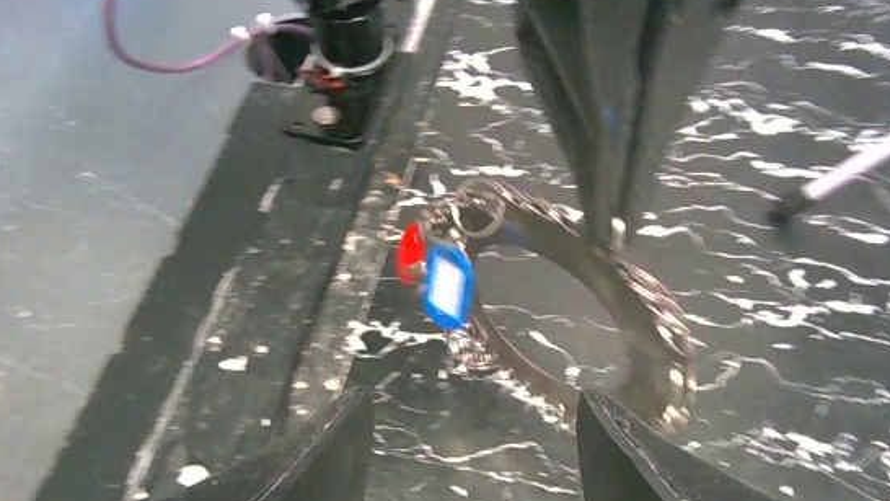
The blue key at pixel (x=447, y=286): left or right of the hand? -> left
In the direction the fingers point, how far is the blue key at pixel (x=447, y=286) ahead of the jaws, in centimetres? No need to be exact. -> 11 cm
